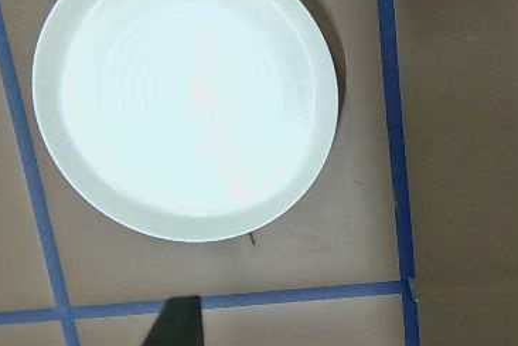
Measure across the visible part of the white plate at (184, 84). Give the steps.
Actual size: about 18.2 cm
Edge pixels: (33, 92), (336, 92)
Size in the image = 336 - 33 = 303 px
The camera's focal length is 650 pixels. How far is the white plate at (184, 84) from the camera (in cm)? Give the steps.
Distance = focal length * actual size / size in the image = 650 * 18.2 / 303 = 39.0 cm
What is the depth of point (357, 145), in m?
0.412
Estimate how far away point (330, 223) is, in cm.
42.7
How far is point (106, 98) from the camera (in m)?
0.404
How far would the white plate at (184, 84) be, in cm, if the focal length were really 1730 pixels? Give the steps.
Distance = focal length * actual size / size in the image = 1730 * 18.2 / 303 = 103.9 cm
